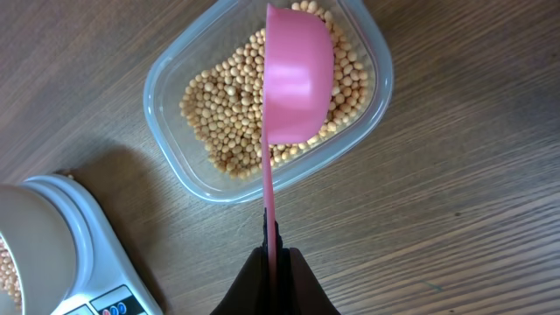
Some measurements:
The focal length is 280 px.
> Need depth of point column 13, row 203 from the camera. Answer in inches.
~9.9 inches
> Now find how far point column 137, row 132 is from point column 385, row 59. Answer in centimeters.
~25.3 centimeters
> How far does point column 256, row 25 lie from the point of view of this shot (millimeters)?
~201 millimeters
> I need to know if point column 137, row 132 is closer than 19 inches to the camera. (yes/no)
Yes
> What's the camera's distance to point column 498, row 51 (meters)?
~0.198 meters
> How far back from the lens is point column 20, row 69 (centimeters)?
~33.7 centimeters
